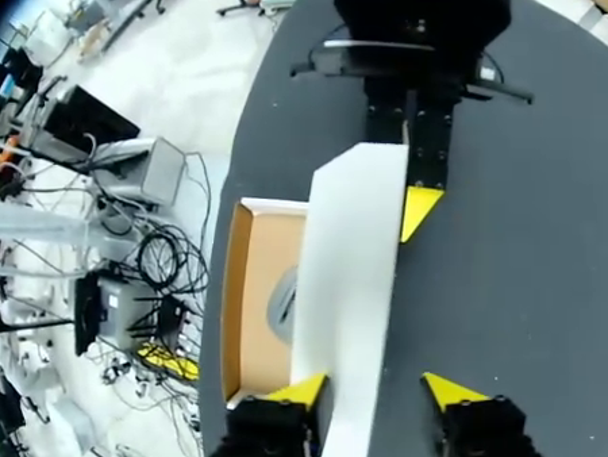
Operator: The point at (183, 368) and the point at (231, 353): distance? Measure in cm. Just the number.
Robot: 101.5
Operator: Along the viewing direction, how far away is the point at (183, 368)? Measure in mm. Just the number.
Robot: 1043
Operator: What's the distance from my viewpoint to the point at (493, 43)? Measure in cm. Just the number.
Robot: 28.6
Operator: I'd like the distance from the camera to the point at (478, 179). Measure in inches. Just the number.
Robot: 10.2
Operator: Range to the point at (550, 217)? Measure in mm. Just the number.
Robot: 235
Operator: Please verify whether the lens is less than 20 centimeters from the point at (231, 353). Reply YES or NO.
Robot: NO
